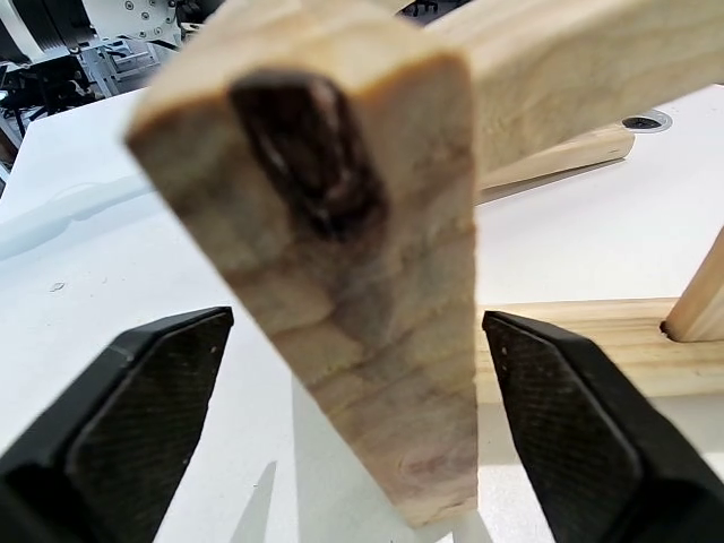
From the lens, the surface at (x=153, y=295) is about 10 inches away.
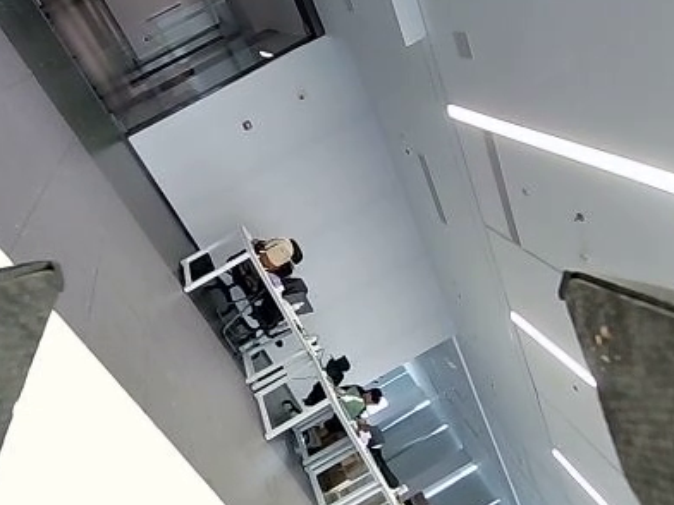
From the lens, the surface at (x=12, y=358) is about 3 inches away.
